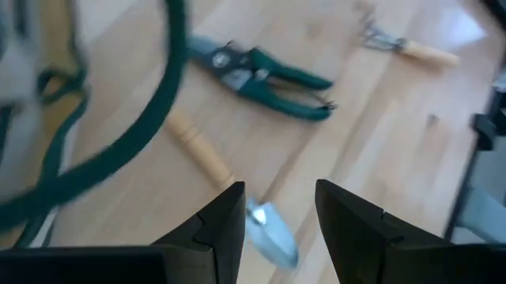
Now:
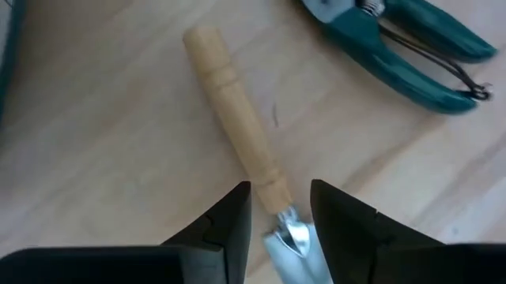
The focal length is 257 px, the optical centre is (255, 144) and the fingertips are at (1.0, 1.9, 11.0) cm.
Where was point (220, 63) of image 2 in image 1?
[187, 127]
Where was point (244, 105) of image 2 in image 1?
[206, 146]
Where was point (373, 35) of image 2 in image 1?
[265, 90]
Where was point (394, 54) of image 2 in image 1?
[278, 98]
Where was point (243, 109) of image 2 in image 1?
[205, 148]
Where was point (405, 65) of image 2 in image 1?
[285, 102]
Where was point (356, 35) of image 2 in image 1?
[256, 93]
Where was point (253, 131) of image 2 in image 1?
[214, 159]
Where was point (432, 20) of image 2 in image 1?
[293, 74]
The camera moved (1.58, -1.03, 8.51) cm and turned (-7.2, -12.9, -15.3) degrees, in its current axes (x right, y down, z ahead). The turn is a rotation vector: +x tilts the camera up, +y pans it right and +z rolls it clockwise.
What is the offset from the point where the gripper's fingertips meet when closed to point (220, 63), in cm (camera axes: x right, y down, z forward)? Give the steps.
Same point in image 1: (187, 127)
Lens distortion: small
Corrected for the turn = (187, 127) rotated by (7.2, 12.9, 15.3) degrees = (256, 86)
Shift in x = 256 − 220 = 36 px
Pixels from centre = 256 − 255 = 1 px
Depth = (focal length × move right − pixels from centre × move ahead) ÷ shift = (257 × 1.58 − 1 × 8.51) ÷ 36 = (406.06 − 8.51) ÷ 36 = 397.55 ÷ 36 = 11.0 cm
Right of the camera = (x − centre x) × depth ÷ focal length = (220 − 255) × 11.0 ÷ 257 = -1.5 cm
Down from the camera = (y − centre y) × depth ÷ focal length = (63 − 144) × 11.0 ÷ 257 = -3.5 cm
From the fingertips = (right, down, depth) − fingertips = (-1.5, -3.5, 11.0) − (1.0, 1.9, 11.0) = (-2.5, -5.4, 0.0) cm
Would closing now pinch that exact spot? no
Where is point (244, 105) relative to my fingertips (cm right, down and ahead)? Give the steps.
Same point in image 1: (206, 146)
Lens distortion: small
Corrected for the turn = (206, 146) rotated by (7.2, 12.9, 15.3) degrees = (269, 109)
Shift in x = 269 − 244 = 25 px
Pixels from centre = 269 − 255 = 14 px
Depth = (focal length × move right − pixels from centre × move ahead) ÷ shift = (257 × 1.58 − 14 × 8.51) ÷ 25 = (406.06 − 119.14) ÷ 25 = 286.92 ÷ 25 = 11.5 cm
Right of the camera = (x − centre x) × depth ÷ focal length = (244 − 255) × 11.5 ÷ 257 = -0.5 cm
Down from the camera = (y − centre y) × depth ÷ focal length = (105 − 144) × 11.5 ÷ 257 = -1.7 cm
From the fingertips = (right, down, depth) − fingertips = (-0.5, -1.7, 11.5) − (1.0, 1.9, 11.0) = (-1.5, -3.6, 0.5) cm
Would closing now pinch that exact spot? no
